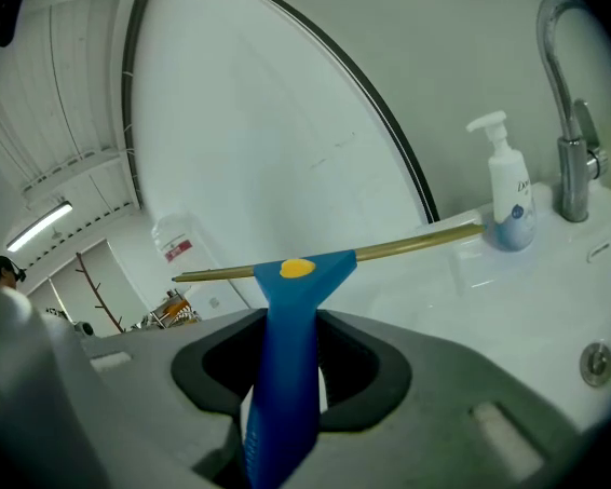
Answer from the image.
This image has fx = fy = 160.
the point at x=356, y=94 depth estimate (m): 0.195
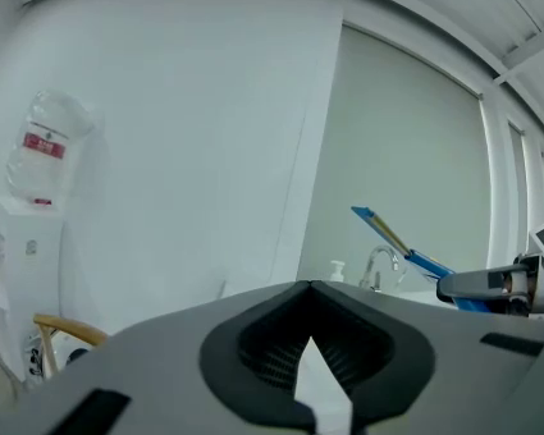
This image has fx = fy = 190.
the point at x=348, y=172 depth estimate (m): 0.887
